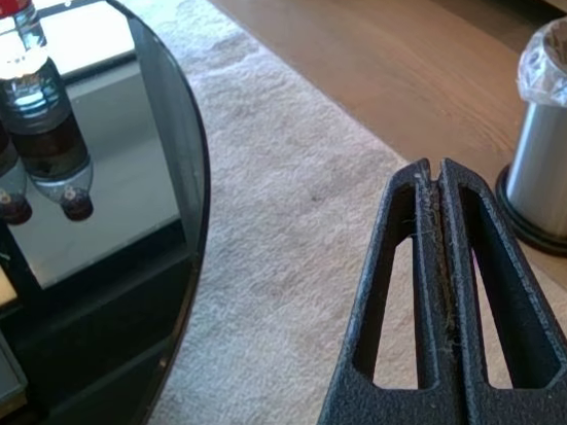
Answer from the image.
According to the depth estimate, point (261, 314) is 98 cm from the camera.
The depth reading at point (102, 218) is 52 cm.
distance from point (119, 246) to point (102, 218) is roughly 3 cm
